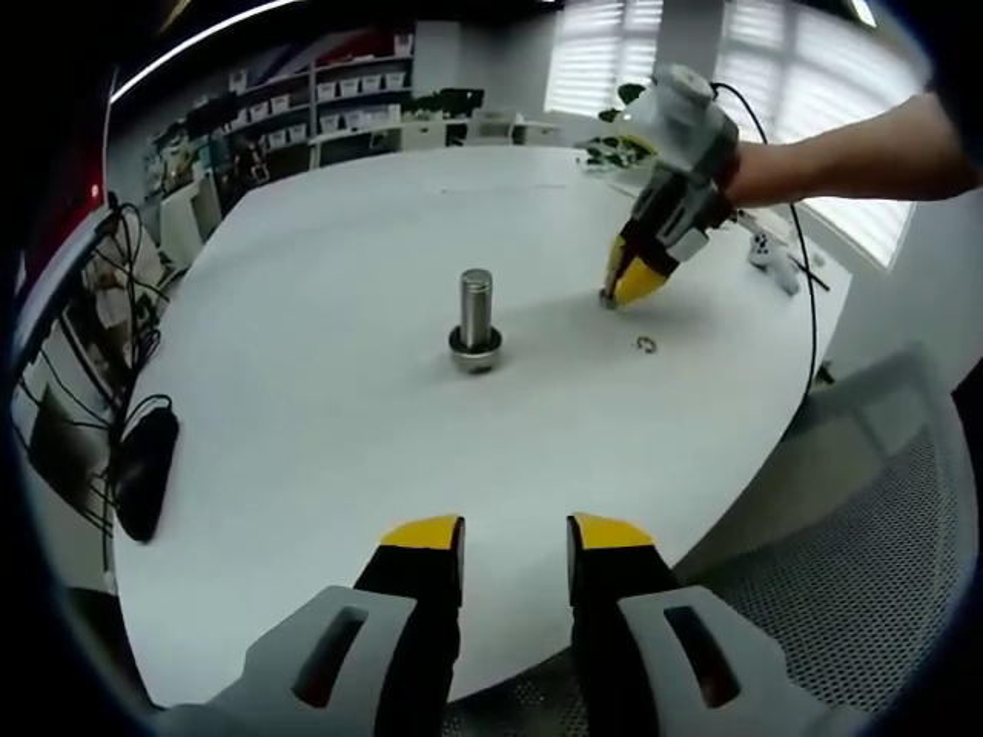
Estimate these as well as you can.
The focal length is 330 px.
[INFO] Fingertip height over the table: 1.6 inches
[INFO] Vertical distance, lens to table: 6.6 inches
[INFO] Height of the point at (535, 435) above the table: 0.0 inches
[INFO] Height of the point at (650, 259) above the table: 2.6 inches
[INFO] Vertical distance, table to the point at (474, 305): 2.0 inches
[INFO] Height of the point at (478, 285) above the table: 2.6 inches
